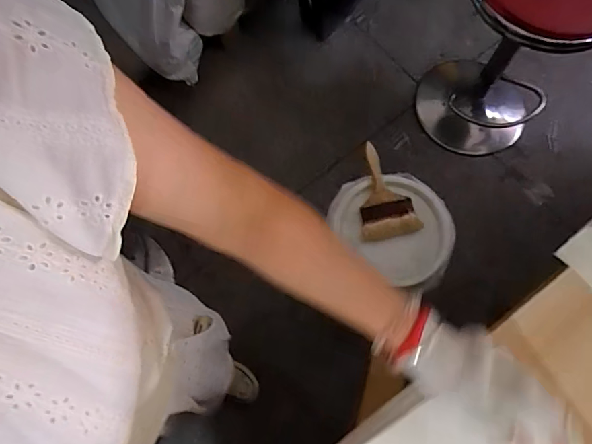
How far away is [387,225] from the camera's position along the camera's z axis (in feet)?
3.146

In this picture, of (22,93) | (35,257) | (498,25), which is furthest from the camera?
(498,25)

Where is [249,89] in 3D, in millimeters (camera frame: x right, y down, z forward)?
(-165, -467, 1581)

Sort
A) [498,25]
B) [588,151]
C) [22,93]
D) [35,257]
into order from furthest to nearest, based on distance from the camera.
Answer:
[588,151], [498,25], [35,257], [22,93]

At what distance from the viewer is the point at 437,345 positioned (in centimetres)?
38.8

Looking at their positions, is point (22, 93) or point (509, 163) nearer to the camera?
point (22, 93)

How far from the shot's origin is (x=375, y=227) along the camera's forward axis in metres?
0.962

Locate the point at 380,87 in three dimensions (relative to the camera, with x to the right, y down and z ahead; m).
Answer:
(0.307, -0.488, 1.627)

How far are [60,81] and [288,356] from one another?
4.322ft

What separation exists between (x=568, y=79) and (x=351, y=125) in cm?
81.2

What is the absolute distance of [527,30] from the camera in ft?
3.378

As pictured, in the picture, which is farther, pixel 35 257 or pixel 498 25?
pixel 498 25

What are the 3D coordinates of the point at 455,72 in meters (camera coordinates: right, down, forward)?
(0.573, -0.536, 1.603)

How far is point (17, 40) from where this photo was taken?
193 millimetres

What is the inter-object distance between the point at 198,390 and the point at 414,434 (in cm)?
26.5

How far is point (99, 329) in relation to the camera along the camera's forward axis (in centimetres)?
26.4

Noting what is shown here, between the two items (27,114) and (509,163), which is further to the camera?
(509,163)

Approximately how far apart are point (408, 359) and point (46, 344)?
0.269 meters

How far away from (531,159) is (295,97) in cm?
85.1

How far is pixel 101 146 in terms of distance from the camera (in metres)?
0.218

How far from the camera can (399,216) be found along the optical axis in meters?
0.955

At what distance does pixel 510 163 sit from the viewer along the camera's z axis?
1.563 m

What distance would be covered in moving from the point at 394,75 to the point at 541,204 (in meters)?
0.676
